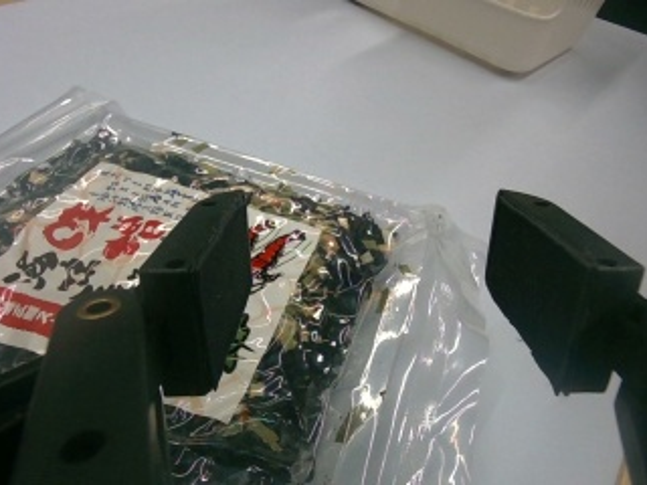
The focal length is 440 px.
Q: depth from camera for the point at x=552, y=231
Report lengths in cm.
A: 8.7 cm
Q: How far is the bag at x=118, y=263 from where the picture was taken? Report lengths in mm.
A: 185 mm
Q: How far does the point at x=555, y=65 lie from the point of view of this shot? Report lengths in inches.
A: 15.4 in
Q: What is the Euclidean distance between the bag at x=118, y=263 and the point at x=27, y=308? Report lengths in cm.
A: 3.5 cm
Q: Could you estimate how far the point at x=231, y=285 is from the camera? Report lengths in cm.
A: 9.3 cm
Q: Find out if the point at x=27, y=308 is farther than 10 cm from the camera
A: yep
